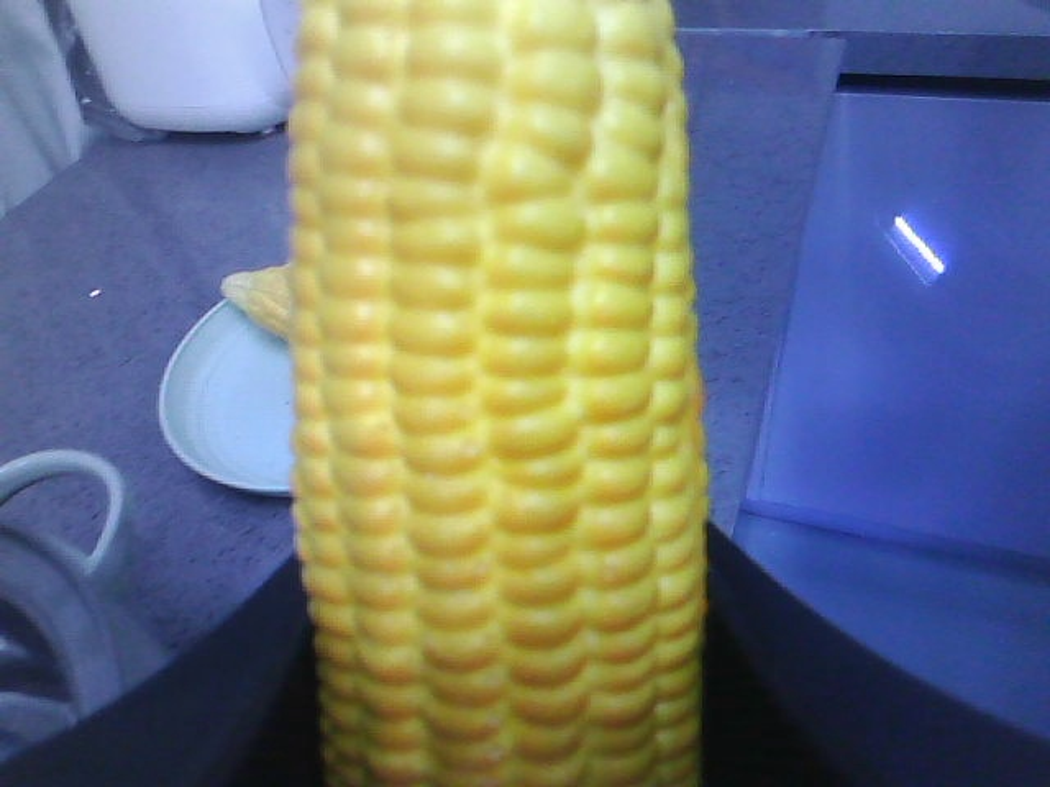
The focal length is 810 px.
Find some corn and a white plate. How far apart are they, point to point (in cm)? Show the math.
Corn: at (501, 474), depth ≈ 7.9 cm
White plate: at (227, 417), depth ≈ 47.1 cm
Offset across the image ≈ 15.8 cm
Depth offset = 47.1 − 7.9 = 39.2 cm
Total distance = √(offset across the image² + depth offset²) = √(15.8² + 39.2²) = 42.3 cm
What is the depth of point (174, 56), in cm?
67.5
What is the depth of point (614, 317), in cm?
7.9
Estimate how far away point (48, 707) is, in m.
0.29
